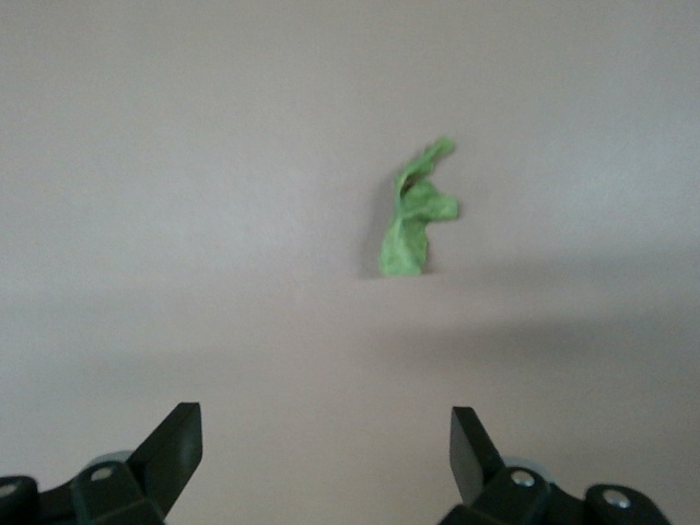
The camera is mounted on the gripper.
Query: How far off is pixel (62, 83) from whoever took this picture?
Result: Approx. 44.8 cm
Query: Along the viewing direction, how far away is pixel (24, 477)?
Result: Approx. 10.3 cm
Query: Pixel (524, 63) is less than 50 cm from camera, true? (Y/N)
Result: Y
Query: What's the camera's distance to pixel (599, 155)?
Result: Approx. 41.5 cm
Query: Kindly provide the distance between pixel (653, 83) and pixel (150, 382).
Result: Approx. 60.1 cm
